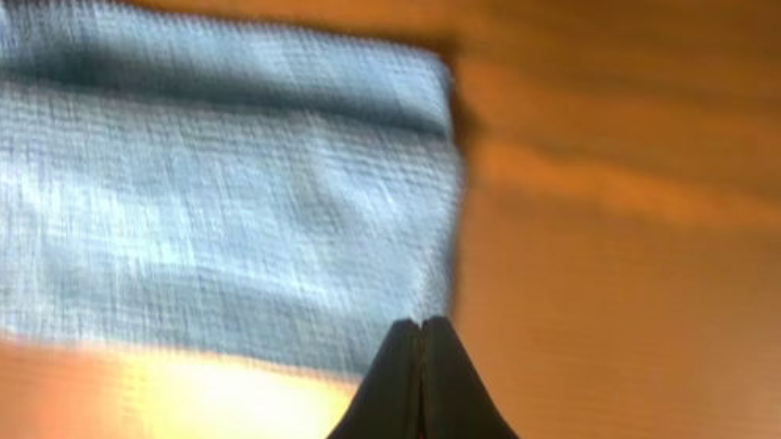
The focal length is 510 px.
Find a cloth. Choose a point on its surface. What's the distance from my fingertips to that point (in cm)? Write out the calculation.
Where the fingertips would meet: pixel (412, 354), depth ≈ 9.5 cm
Cloth: pixel (189, 169), depth ≈ 17.0 cm
Forward = object depth − fingertip depth = 17.0 − 9.5 = 7.5 cm
Right of the fingertips ≈ -7.5 cm
Down from the fingertips ≈ -3.4 cm
Straight-line distance = √(forward² + right² + down²) = √(7.5² + (-7.5)² + (-3.4)²) = 11.1 cm
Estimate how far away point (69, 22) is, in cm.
17.0
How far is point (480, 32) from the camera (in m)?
0.172
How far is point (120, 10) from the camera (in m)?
0.170
